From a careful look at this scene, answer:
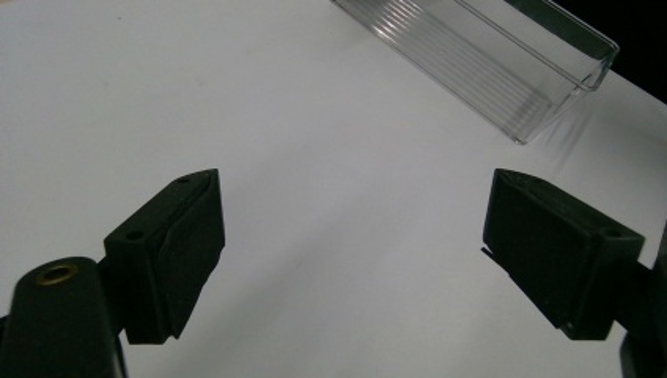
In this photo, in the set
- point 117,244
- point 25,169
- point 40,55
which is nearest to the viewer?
point 117,244

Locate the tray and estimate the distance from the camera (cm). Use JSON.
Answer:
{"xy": [486, 63], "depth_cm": 36.9}

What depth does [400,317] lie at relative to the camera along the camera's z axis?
8.21 inches

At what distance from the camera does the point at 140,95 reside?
0.245 metres

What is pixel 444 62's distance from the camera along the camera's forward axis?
35.2 centimetres

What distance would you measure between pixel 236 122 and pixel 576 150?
32.2cm

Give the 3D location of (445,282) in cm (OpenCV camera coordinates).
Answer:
(7.5, 6.2, 22.8)

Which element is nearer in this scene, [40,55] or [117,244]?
[117,244]

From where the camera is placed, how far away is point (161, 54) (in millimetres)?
268

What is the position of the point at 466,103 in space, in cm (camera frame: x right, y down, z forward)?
(12.9, -8.3, 33.0)

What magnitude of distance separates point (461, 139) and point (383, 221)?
0.120m

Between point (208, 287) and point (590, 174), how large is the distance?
0.347 m

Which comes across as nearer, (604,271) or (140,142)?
(604,271)

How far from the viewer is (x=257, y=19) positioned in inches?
12.49

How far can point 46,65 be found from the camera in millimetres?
238

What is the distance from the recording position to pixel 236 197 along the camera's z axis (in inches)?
8.79

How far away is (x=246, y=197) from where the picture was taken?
22.5 centimetres

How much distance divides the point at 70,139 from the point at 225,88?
10.8 centimetres
